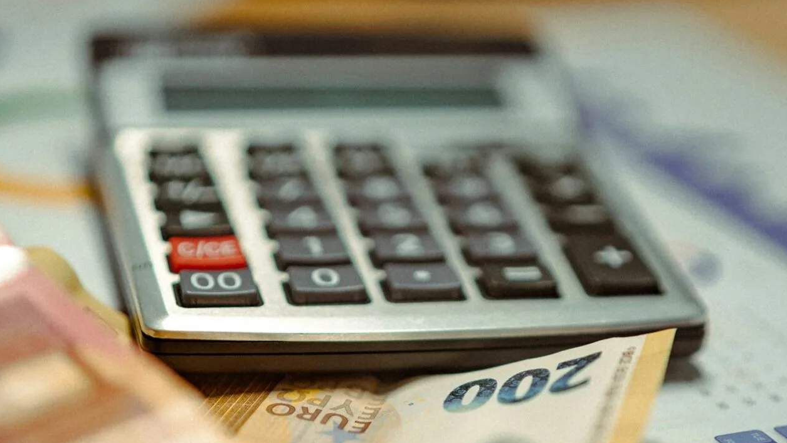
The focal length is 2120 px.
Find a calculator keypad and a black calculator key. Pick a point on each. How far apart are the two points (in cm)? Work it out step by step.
Calculator keypad: at (387, 227), depth ~ 40.4 cm
Black calculator key: at (609, 265), depth ~ 39.6 cm
Offset across the image ~ 4.2 cm
Depth offset = 40.4 - 39.6 = 0.8 cm
Total distance = sqrt(offset across the image**2 + depth offset**2) = sqrt(4.2**2 + 0.8**2) = 4.3 cm
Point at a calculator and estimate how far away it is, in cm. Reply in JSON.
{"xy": [362, 206], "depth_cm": 41.1}
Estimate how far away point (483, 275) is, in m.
0.390
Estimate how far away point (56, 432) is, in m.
0.325
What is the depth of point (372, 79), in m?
0.478
